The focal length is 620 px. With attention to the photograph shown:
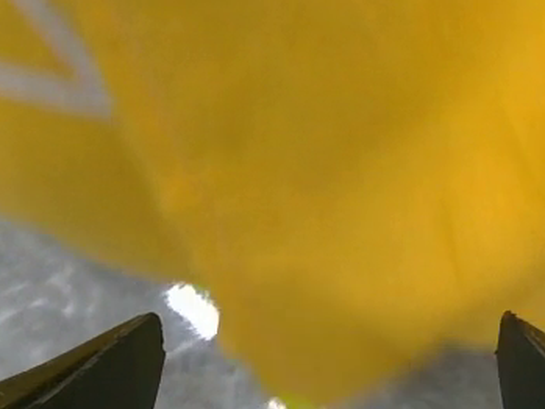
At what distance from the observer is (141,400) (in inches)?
5.41

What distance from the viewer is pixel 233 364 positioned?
11.77 inches

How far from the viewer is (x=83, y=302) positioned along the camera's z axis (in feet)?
1.079

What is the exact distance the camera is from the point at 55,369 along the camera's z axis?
0.362ft

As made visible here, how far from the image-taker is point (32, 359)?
1.086 ft

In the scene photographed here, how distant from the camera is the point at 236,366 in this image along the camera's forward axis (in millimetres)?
298

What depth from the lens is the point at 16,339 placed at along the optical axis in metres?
0.336

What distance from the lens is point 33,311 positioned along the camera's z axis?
1.103 feet
